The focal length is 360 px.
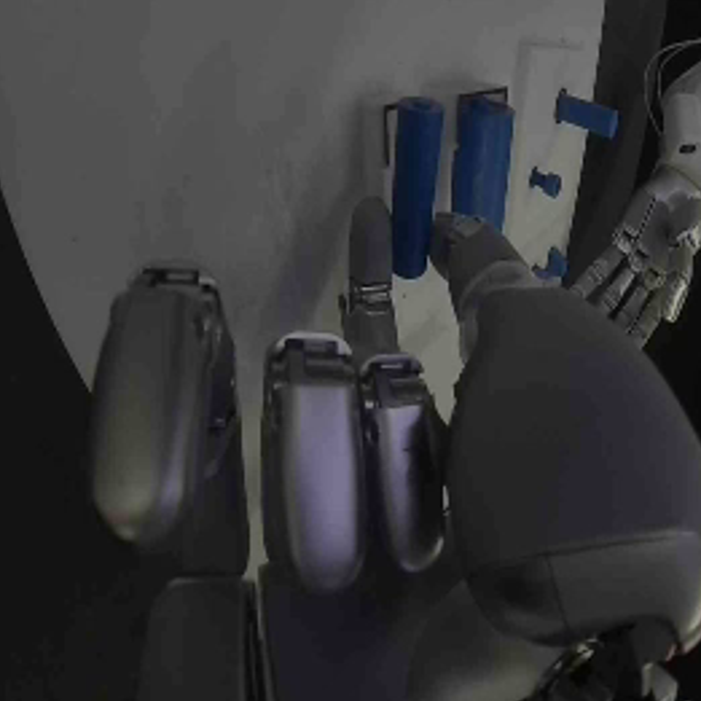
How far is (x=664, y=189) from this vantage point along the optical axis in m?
0.230

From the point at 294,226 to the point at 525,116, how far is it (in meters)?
0.155

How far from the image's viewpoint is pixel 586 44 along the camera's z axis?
0.674ft

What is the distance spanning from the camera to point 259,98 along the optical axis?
0.342 ft

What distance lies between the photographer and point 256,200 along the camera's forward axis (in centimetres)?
11.9

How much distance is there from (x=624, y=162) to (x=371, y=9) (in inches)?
20.17

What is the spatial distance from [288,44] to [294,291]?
73 millimetres

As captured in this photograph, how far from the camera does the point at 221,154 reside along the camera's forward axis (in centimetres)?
10.5

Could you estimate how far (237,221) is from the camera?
0.118 metres

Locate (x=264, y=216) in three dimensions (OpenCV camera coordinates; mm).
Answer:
(-31, -37, 123)

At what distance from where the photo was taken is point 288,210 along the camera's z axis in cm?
12.8

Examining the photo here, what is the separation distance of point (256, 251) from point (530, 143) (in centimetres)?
18.2

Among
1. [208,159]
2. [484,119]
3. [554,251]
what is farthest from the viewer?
[554,251]

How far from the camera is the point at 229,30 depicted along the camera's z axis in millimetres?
90

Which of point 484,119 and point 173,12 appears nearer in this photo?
point 173,12

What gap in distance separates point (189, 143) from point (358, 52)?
0.066m

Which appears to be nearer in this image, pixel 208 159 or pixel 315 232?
pixel 208 159

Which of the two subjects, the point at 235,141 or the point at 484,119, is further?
the point at 484,119

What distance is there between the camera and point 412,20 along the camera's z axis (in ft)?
0.397

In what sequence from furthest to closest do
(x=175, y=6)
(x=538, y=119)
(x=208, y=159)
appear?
1. (x=538, y=119)
2. (x=208, y=159)
3. (x=175, y=6)

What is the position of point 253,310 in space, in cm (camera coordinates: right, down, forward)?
(-3.6, -1.2, 13.5)

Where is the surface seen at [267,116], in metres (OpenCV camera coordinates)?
(-0.030, -0.060, 0.109)

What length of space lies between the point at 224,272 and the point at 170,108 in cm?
4.6
